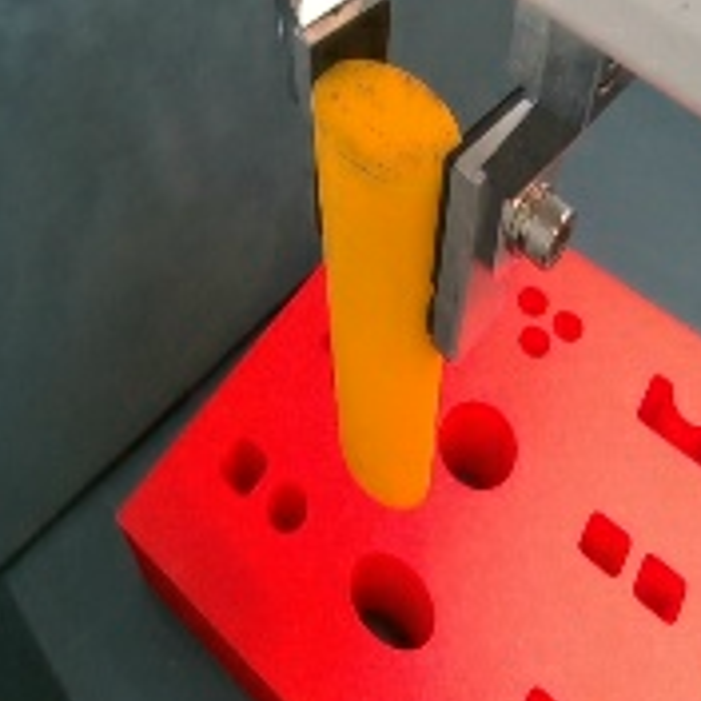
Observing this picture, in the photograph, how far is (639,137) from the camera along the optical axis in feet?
1.53

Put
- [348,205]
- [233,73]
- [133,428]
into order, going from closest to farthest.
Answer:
1. [348,205]
2. [133,428]
3. [233,73]

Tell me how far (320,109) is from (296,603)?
0.16 meters

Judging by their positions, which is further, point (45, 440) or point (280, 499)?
point (45, 440)

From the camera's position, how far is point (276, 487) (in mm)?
270

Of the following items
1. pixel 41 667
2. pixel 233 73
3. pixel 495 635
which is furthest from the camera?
pixel 233 73

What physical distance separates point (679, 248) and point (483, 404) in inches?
8.27

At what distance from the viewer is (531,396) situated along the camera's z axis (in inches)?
11.61

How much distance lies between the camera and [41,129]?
0.30 m

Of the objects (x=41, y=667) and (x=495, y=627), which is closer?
(x=495, y=627)

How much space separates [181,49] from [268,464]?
179 mm

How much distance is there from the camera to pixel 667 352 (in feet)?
1.01

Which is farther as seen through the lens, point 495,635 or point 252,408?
point 252,408

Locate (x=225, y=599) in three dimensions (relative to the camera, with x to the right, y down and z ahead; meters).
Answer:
(-0.050, 0.075, 0.246)

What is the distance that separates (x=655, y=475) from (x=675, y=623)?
0.05 meters

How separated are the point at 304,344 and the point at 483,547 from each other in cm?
11.2

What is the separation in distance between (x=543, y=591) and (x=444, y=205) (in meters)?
0.17

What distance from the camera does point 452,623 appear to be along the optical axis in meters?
0.24

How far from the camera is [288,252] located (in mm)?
377

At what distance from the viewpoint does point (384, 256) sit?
0.423ft

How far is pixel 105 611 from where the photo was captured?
0.957 feet

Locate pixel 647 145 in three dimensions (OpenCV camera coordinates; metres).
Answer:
(0.221, -0.114, 0.463)

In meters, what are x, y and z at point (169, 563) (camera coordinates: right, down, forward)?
(-0.074, 0.065, 0.253)
